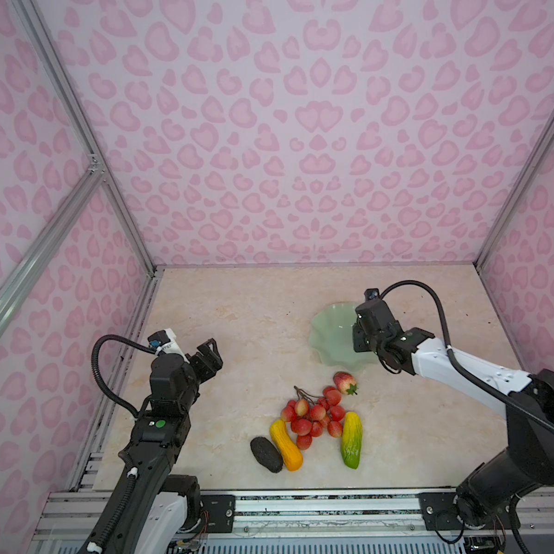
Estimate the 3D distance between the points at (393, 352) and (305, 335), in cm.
43.7
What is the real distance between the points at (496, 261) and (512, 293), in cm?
14.0
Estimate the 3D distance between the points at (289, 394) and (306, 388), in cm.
4.7
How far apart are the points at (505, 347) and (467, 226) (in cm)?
40.9
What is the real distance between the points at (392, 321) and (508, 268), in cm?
68.9
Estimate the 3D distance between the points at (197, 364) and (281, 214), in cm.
58.2
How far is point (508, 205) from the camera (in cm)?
106.9
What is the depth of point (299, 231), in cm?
116.5
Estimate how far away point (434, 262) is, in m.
1.257
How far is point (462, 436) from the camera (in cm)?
86.1
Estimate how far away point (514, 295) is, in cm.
110.0
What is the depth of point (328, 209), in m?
1.097
